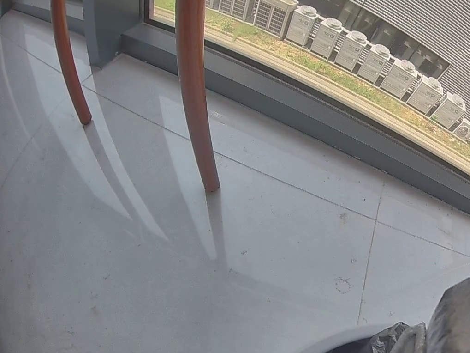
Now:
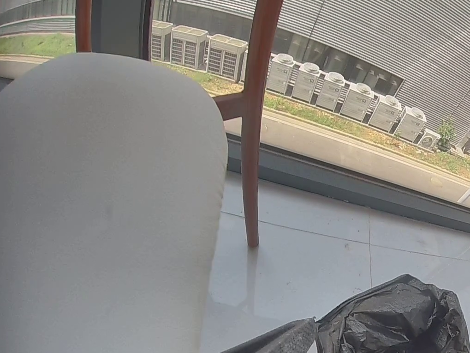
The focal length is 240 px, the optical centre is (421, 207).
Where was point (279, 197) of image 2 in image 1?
[268, 133]
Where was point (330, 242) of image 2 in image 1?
[321, 206]
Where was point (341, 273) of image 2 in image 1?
[325, 253]
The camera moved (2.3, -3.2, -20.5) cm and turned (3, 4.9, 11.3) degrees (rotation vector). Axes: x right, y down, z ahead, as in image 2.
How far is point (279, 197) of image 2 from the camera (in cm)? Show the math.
In image 1: (268, 133)
Lens distortion: too large to triangulate
Depth by eye ≈ 62.1 cm
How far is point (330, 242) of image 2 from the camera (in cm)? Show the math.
In image 1: (321, 206)
Lens distortion: small
With the camera's turn undone = (321, 206) rotated by (-3, -4.9, -11.3) degrees = (299, 241)
Disparity in x = 299 - 330 = -31 px
Pixels from centre = 299 - 421 = -122 px
Depth = (focal length * move right - pixels from centre * move ahead) / disparity = (240 * 2.3 - (-122) * (-20.5)) / (-31) = (552 - 2501) / (-31) = -1949 / (-31) = 62.9 cm
